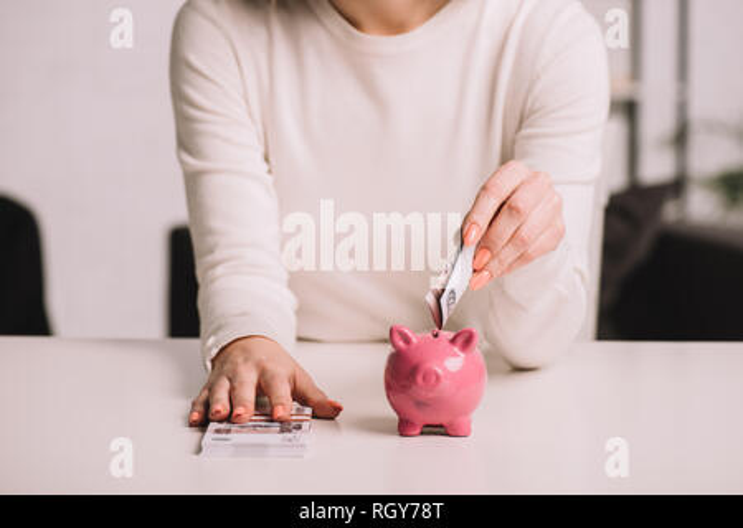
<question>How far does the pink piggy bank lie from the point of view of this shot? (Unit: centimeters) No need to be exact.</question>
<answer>111 centimeters from the camera.</answer>
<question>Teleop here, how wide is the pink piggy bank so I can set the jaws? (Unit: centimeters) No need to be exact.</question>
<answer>My estimate is 8 centimeters.</answer>
